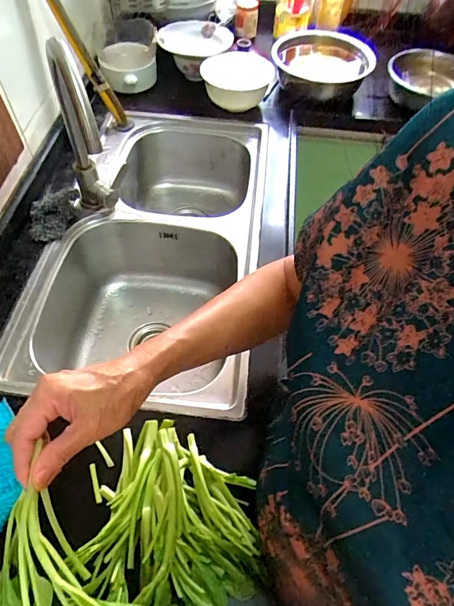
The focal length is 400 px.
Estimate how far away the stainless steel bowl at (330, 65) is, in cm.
113.2
